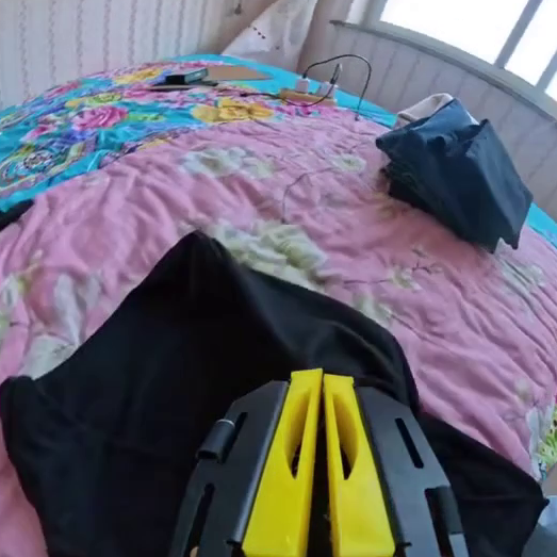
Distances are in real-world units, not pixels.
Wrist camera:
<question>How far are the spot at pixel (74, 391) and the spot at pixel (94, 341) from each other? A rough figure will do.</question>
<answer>roughly 8 cm</answer>
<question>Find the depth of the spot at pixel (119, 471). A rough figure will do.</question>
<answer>roughly 27 cm</answer>
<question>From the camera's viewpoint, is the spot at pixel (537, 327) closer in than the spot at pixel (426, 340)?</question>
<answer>no</answer>
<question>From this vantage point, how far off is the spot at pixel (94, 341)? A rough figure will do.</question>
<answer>roughly 38 cm</answer>
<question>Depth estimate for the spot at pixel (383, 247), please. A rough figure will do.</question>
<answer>roughly 62 cm</answer>
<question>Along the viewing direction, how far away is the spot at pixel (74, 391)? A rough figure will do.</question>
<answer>roughly 32 cm</answer>
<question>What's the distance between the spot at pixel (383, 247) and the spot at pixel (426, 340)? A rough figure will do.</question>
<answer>roughly 24 cm</answer>
